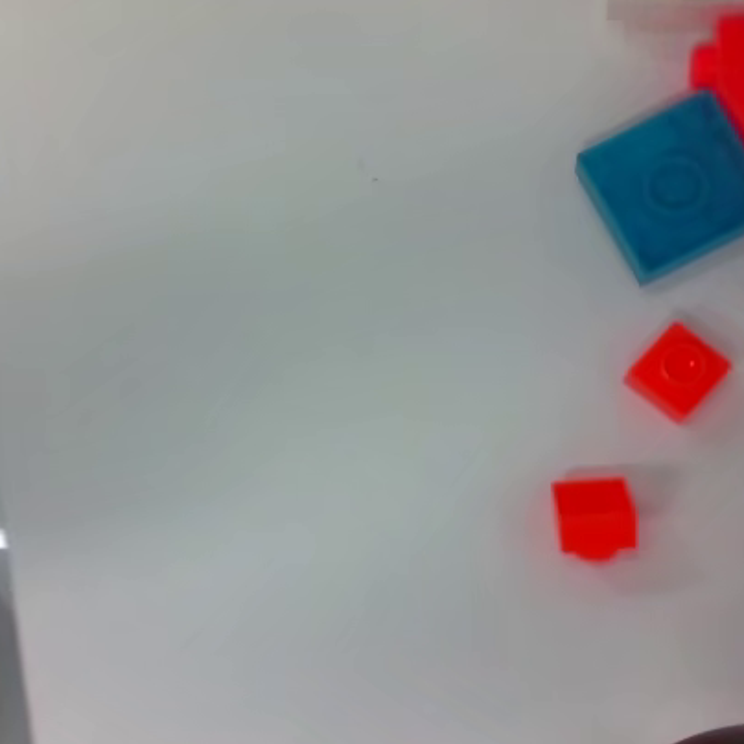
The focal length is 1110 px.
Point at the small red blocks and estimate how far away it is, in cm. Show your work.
Position in the image: (595, 516)
Edges: (593, 477), (599, 560)
Apparent size = √((599 − 593)² + (560 − 477)²) = 83 px
Physical size ≈ 1.8 cm
Distance from the camera = focal length × physical size ÷ apparent size = 1110 × 1.8 ÷ 83 = 24.1 cm
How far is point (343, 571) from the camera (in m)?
0.25
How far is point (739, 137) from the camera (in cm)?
24.5
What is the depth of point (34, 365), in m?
0.27
